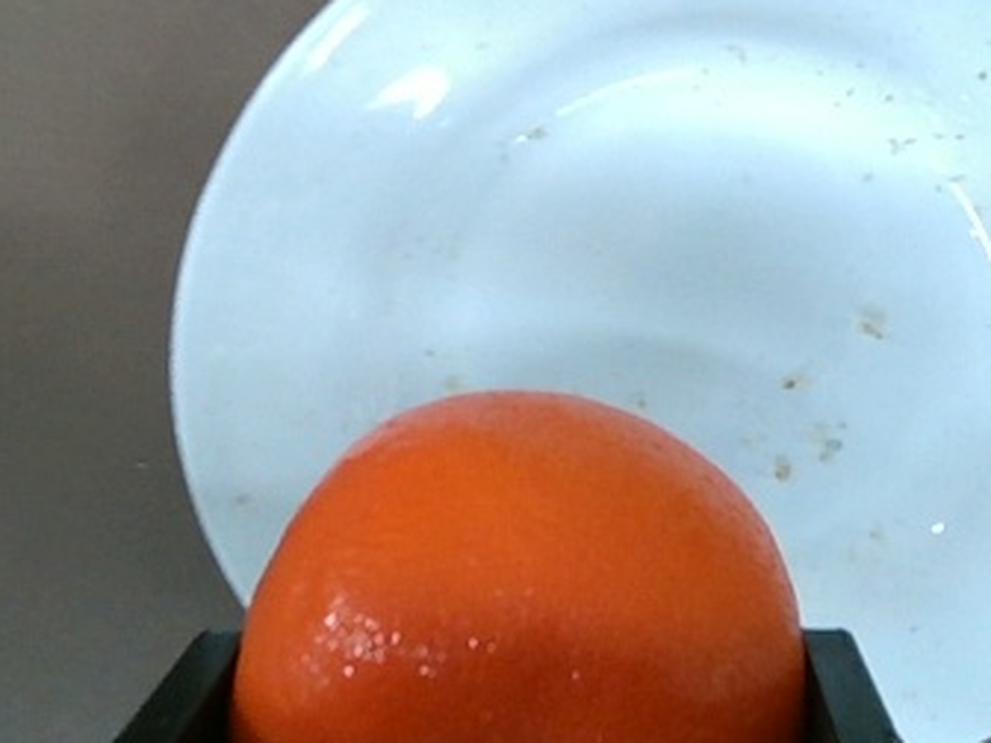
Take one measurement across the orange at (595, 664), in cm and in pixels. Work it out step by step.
Physical span ~ 6.9 cm
Endpoints: (240, 664), (800, 664)
Span in the image = 800 - 240 = 560 px
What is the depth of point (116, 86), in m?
0.243
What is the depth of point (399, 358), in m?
0.254
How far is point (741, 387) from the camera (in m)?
0.264
